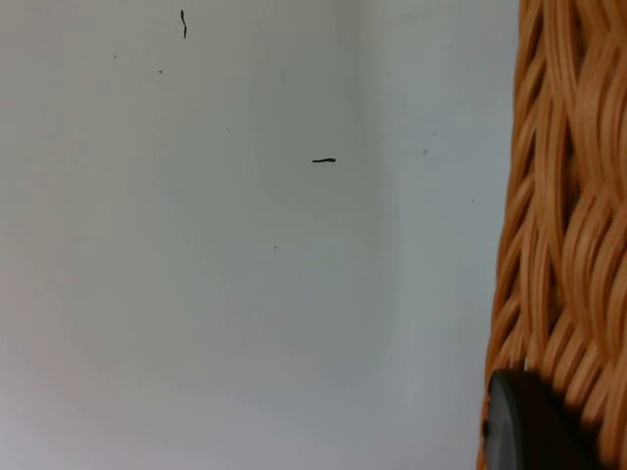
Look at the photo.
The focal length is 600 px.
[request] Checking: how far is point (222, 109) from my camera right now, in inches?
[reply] 12.5 in.
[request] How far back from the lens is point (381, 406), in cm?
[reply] 37.6 cm.
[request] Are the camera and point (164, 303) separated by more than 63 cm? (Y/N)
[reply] N.
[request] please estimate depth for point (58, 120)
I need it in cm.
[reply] 28.7 cm.
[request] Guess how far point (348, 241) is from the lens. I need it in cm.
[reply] 35.7 cm.
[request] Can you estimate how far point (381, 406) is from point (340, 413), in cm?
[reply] 2.9 cm.
